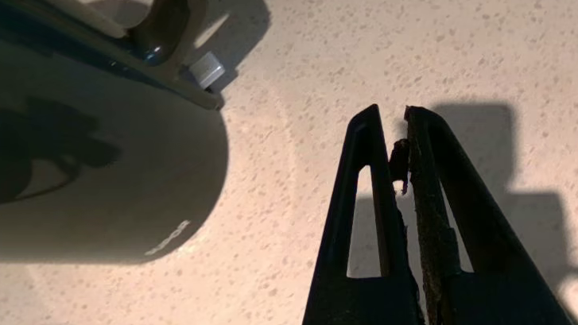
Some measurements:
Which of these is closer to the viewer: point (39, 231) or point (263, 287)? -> point (39, 231)
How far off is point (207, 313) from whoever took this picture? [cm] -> 31.9
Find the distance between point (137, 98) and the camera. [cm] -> 26.0
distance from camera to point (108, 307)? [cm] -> 34.2
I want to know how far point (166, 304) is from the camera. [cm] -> 32.9
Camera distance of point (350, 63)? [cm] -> 32.0
